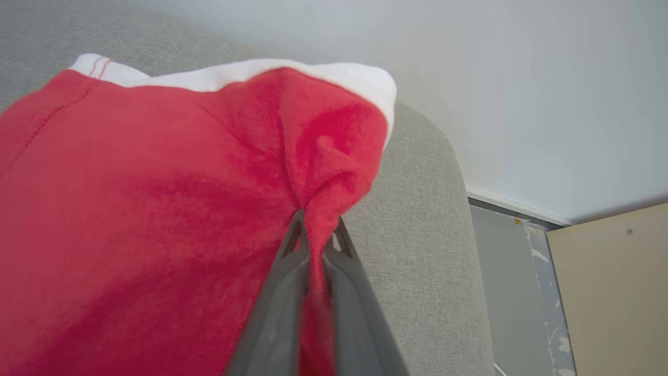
What's the distance to the flat beige panel near (619, 288) from the camera position? (Unit: cm) Digits only.
=> 65.7
More than 80 cm between the camera and the spot at (412, 67)?
=> no
I need to know if the spot at (303, 53) is closer than 20 cm to the camera.
=> no
Find the depth of the spot at (469, 100). (Unit: cm) Digits only.
=> 43.1
What's the 3D distance the spot at (469, 100) to the flat beige panel near (619, 288)? (Unit: cm) Digits only.
=> 68.8
